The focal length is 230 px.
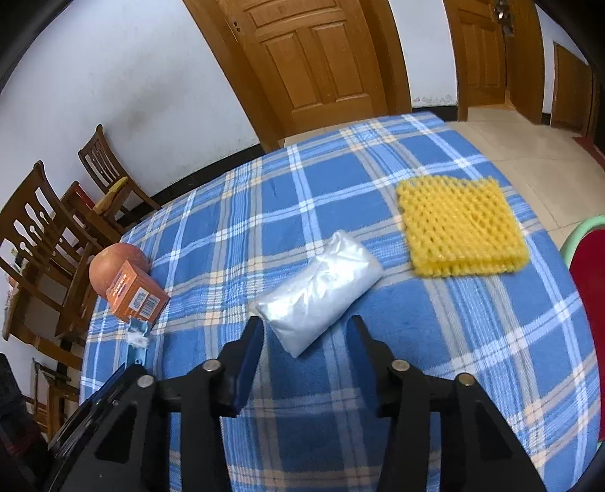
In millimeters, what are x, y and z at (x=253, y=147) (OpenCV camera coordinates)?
(-316, -746, 1335)

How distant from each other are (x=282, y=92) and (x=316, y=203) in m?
1.483

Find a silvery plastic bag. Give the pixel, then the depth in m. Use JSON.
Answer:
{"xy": [317, 293], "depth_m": 0.118}

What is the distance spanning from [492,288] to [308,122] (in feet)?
5.325

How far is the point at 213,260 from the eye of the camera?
19.6cm

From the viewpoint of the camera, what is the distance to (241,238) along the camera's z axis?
19.8cm

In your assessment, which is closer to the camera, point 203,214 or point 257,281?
point 257,281

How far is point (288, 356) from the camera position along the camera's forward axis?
0.427 ft

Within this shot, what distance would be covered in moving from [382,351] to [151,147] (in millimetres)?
1765

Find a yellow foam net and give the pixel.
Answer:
[459,230]

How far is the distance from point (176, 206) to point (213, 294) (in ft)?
0.633

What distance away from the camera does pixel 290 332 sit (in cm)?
11.6

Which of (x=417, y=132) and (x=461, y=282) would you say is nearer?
(x=461, y=282)

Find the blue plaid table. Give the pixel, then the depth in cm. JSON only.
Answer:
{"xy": [435, 340], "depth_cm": 10.6}

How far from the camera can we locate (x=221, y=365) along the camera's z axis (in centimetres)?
7.7

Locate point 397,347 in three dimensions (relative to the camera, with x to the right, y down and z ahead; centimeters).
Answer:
(5.1, 4.5, 11.2)

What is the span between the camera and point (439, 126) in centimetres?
19.9

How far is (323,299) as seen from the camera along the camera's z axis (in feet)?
0.386

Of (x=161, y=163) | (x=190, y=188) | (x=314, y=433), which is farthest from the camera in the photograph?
(x=190, y=188)

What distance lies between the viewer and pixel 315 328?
0.118 metres
